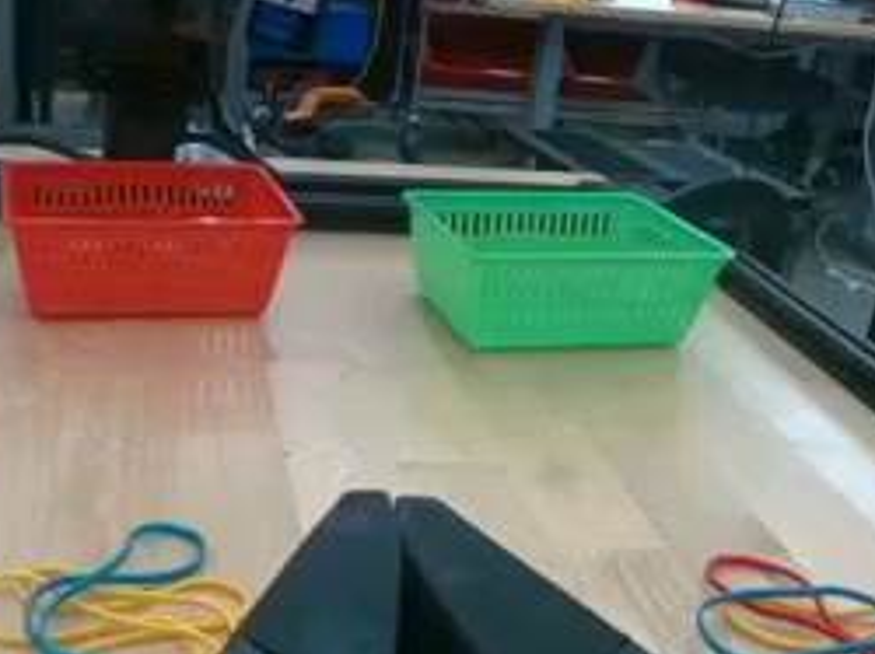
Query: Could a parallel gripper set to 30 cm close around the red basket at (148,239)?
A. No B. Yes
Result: B
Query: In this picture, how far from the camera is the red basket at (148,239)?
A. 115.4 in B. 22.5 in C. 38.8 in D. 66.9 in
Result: B
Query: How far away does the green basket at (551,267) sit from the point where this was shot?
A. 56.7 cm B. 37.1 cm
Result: A
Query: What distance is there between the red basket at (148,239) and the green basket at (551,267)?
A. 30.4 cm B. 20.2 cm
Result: B
